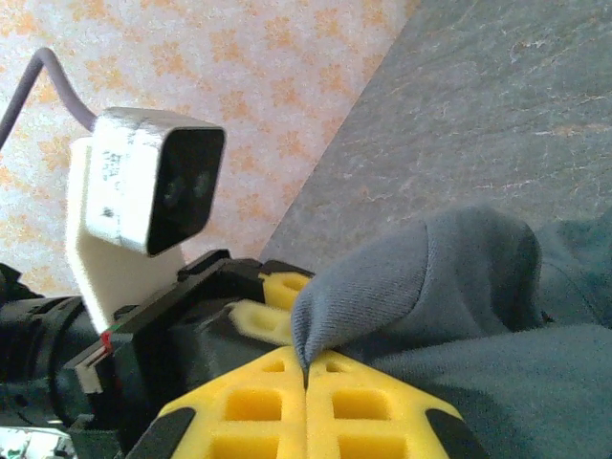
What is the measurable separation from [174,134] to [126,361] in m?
0.07

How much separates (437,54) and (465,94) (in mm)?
115

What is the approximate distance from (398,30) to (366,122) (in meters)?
0.26

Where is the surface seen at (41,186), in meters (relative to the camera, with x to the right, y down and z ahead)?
(-0.416, -0.061, 0.574)

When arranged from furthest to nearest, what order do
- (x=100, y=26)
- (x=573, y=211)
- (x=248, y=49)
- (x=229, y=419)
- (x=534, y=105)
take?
(x=248, y=49), (x=100, y=26), (x=534, y=105), (x=573, y=211), (x=229, y=419)

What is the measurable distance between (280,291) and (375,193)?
0.35m

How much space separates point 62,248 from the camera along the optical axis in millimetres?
613

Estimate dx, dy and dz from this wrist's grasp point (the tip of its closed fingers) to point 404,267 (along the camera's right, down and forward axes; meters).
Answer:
(0.025, -0.024, 0.005)

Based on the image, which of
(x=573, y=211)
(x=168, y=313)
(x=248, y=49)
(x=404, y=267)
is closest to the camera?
(x=404, y=267)

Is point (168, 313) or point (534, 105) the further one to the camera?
point (534, 105)

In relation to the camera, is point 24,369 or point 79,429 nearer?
point 79,429

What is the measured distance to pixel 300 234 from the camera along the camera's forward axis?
0.58 meters

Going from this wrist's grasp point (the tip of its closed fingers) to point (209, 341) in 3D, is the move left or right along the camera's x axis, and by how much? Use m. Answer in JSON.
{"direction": "left", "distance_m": 0.030}

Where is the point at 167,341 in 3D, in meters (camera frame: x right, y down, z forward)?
(-0.045, 0.037, 0.119)

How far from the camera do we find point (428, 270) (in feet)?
0.33

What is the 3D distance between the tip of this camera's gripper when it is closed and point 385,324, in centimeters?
2.2

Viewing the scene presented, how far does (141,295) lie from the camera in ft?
0.49

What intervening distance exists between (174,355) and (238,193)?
59.9 cm

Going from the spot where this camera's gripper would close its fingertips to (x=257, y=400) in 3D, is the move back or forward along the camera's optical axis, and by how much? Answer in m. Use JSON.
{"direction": "back", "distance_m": 0.021}

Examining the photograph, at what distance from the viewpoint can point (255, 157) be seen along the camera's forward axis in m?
0.69

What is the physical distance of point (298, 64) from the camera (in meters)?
0.66

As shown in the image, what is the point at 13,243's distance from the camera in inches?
23.05

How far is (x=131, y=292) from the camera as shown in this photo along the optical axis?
145 millimetres

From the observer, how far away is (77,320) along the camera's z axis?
0.15 m

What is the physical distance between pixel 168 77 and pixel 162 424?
633mm

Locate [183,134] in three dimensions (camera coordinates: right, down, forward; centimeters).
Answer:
(-4.0, -2.9, 11.9)

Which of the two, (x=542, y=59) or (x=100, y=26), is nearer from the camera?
(x=542, y=59)
